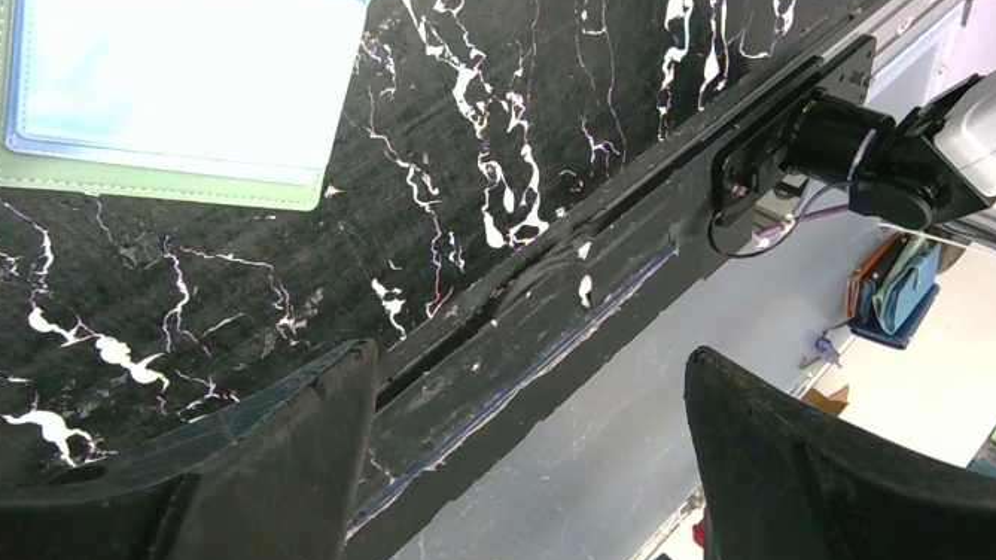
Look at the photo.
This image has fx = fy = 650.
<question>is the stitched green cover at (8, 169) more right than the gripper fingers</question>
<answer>no</answer>
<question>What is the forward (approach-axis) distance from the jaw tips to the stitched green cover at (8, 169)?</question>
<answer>2 in</answer>
